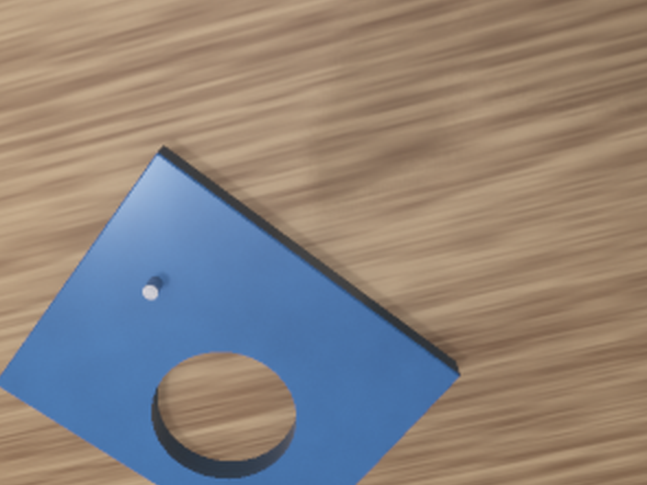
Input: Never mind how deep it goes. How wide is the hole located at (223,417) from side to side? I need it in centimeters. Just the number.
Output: 4.2
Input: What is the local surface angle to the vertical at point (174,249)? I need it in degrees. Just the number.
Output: 90
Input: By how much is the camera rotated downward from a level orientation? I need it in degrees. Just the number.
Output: 72
